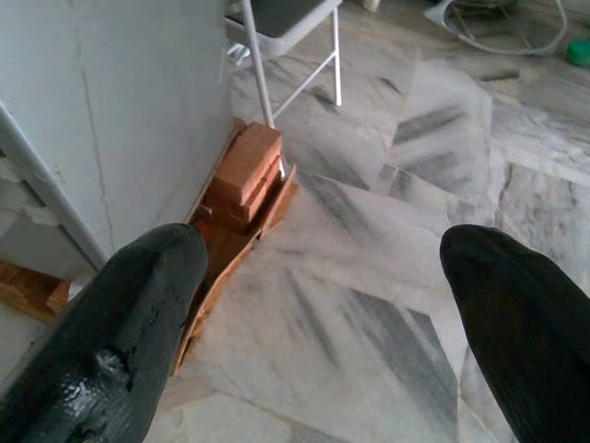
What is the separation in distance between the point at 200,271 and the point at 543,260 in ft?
0.26

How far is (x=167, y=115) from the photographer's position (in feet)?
1.82

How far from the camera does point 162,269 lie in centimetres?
7.3

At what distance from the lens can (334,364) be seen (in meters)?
0.80

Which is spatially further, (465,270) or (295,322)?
(295,322)

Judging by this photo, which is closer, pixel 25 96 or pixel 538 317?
pixel 538 317

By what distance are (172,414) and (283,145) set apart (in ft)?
2.53

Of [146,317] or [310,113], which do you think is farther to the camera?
[310,113]

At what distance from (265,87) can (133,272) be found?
2.850ft

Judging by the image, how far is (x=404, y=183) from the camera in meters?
1.10

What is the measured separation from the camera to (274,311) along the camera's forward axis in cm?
85.5

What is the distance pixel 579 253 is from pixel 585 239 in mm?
63

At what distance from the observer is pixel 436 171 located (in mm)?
1146

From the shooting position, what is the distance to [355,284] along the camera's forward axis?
90.7 cm

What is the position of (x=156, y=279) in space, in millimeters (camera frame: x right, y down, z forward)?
(-26, 11, 69)

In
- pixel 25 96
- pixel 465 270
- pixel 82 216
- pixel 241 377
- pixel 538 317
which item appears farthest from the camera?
pixel 241 377

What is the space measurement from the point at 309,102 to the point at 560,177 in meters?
0.84

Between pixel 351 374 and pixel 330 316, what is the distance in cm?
13.1

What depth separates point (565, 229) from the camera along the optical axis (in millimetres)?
1062

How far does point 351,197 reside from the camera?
41.58 inches

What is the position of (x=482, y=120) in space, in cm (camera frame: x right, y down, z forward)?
(66.3, -34.5, 131.5)

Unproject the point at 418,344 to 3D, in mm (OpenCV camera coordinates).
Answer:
(278, 283, 835)

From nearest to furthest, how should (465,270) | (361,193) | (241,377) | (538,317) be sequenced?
(538,317) < (465,270) < (241,377) < (361,193)
